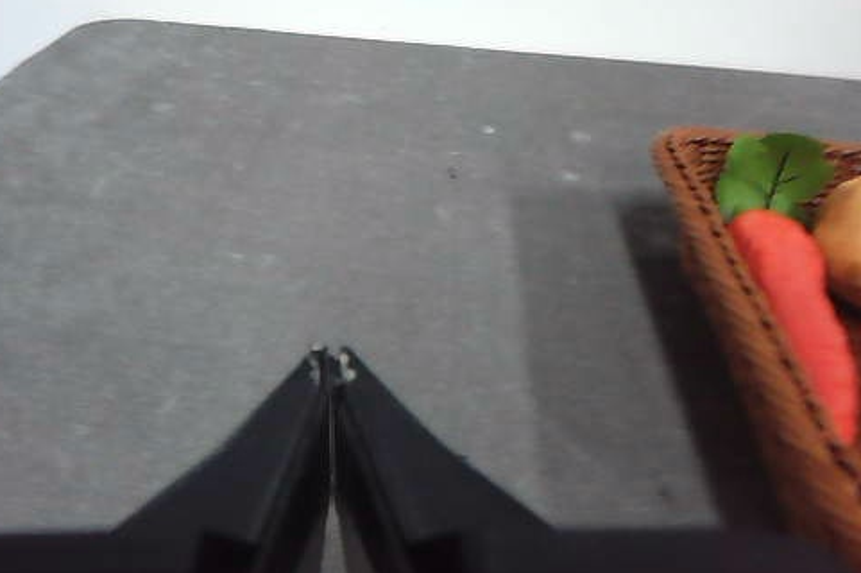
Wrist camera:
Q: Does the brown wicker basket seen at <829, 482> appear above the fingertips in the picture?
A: No.
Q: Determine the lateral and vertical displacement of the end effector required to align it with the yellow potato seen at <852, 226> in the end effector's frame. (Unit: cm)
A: Right: 23.1cm / down: 6.2cm.
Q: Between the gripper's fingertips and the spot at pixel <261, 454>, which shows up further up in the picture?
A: The gripper's fingertips.
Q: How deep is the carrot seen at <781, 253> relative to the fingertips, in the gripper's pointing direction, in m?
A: 0.213m.
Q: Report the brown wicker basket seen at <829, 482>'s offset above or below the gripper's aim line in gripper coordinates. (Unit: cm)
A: Down: 7.3cm.
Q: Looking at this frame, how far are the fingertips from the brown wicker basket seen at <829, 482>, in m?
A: 0.165m.
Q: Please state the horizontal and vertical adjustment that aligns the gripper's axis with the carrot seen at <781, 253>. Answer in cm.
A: Right: 19.6cm / down: 7.1cm.
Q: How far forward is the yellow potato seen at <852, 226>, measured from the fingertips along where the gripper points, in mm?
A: 222mm.
